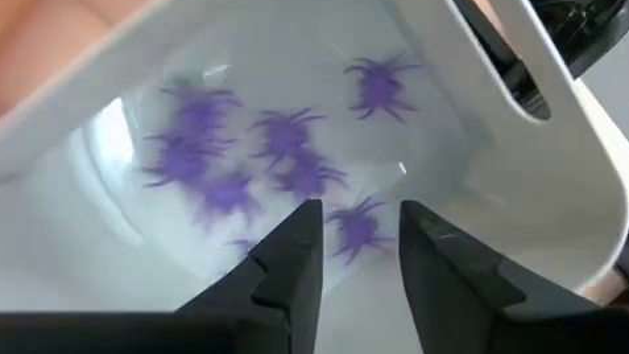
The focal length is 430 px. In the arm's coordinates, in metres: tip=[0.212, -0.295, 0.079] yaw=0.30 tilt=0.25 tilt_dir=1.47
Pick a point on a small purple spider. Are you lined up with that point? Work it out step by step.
Small purple spider: at (286, 127)
Spot straight below the gripper: (335, 172)
Offset right in the picture ≈ -0.020 m
Offset up in the picture ≈ 0.020 m
Picture right, in the arm's axes = (cos(yaw), sin(yaw)) = (cos(0.30), sin(0.30)) = (0.955, 0.296)
Picture up, in the arm's axes = (-sin(yaw), cos(yaw)) = (-0.296, 0.955)
Move = offset right × picture right + offset up × picture up = -0.020 × (0.955, 0.296) + 0.020 × (-0.296, 0.955) = (-0.025, 0.013) m
Goal = tip + move = (0.212, -0.295) + (-0.025, 0.013) = (0.187, -0.282) m
Length of the move = √((-0.025)² + 0.013²) = 0.028 m
Lined up (within 0.02 m)? 0.028 ≥ 0.02, so no
